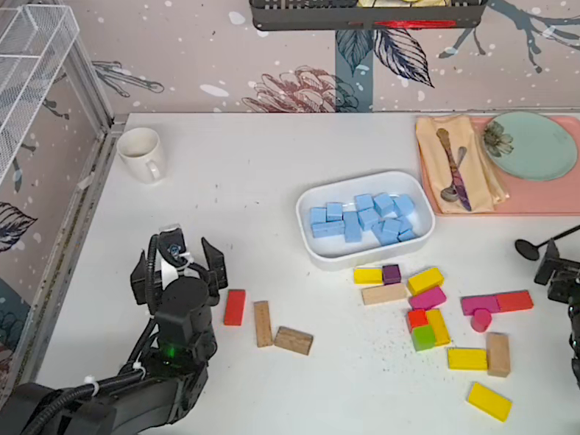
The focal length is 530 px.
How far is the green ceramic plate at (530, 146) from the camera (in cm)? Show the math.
Opposite edges: (483, 146), (577, 146)
Real size ≈ 20.2 cm
Size in pixels = 577 - 483 = 94 px
Depth = focal length × real size / size in pixels = 530 × 20.2 / 94 = 113.9 cm
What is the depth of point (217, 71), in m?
1.181
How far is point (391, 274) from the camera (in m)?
0.951
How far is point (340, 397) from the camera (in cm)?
83.8
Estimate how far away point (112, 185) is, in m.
1.115
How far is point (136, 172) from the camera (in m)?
1.056
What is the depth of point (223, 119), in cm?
125.2
